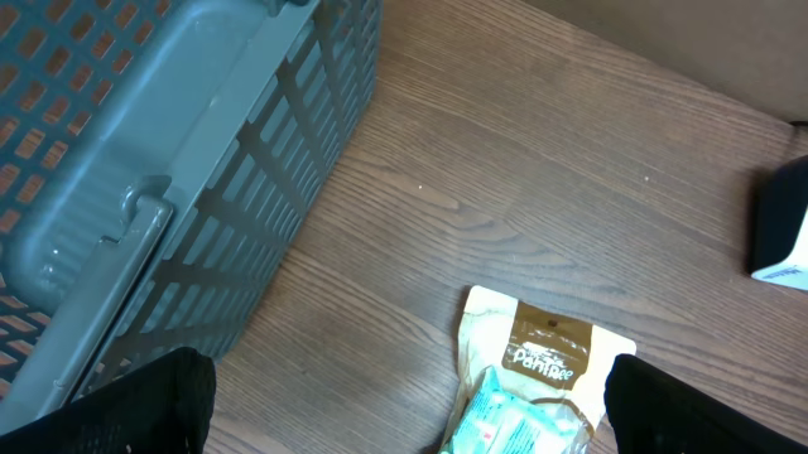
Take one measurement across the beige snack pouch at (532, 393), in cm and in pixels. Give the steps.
True span ≈ 12.8 cm
Edge pixels: (458, 368), (601, 416)
Span in pixels = √((601 − 458)² + (416 − 368)²) = 151 px
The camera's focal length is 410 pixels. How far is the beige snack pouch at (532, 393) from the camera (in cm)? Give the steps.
Distance from the camera = focal length × true span ÷ span in pixels = 410 × 12.8 ÷ 151 = 34.8 cm
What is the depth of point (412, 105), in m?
0.446
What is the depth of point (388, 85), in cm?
45.1
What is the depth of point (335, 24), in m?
0.235
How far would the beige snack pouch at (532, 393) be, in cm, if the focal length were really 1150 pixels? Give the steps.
Distance from the camera = focal length × true span ÷ span in pixels = 1150 × 12.8 ÷ 151 = 97.5 cm
